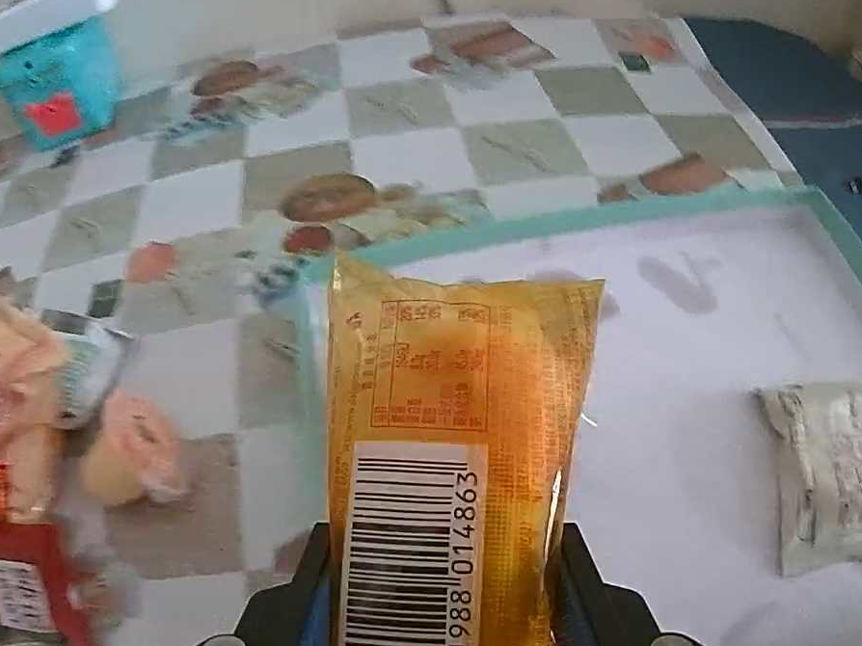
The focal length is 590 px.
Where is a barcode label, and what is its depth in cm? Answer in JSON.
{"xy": [418, 497], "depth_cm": 9.9}
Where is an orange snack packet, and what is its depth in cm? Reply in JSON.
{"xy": [455, 389], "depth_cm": 10.5}
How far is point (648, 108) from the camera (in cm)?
35.2
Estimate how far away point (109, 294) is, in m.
0.28
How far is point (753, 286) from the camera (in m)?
0.28
